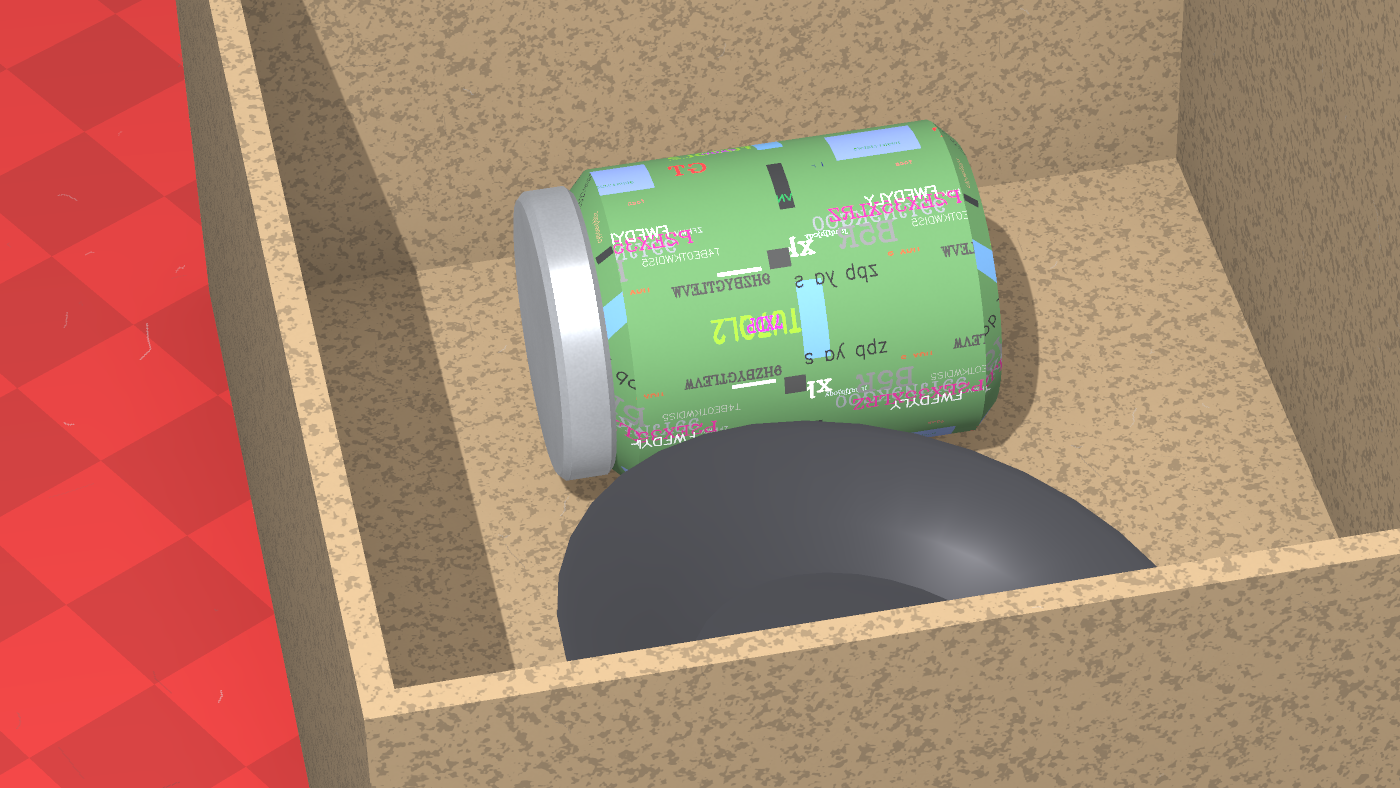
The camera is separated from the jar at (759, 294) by 1.40 m.
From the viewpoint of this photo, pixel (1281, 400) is 1.48 m away.
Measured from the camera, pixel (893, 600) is 1.39 m away.
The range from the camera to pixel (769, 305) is 1.40 m.
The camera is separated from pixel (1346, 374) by 1.40 m.
